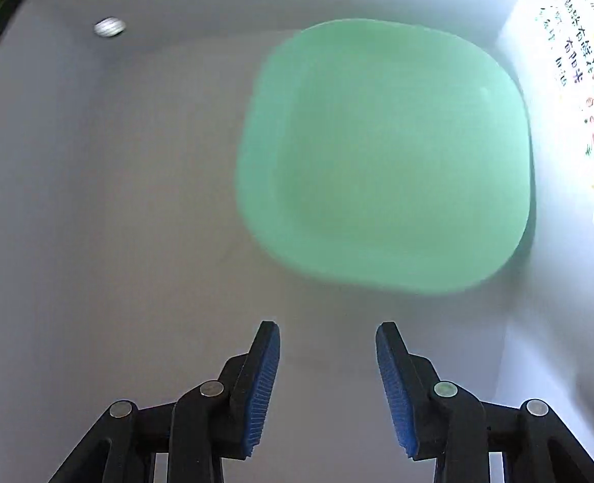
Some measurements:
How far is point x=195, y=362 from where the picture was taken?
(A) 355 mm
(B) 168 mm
B
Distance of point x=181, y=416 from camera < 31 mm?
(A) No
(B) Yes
A
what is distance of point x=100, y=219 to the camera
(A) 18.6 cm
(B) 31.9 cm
A
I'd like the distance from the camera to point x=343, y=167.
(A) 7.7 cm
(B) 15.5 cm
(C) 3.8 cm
B
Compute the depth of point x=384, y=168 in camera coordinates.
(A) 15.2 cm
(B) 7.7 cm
A
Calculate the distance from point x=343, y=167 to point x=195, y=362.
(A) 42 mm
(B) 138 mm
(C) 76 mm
B
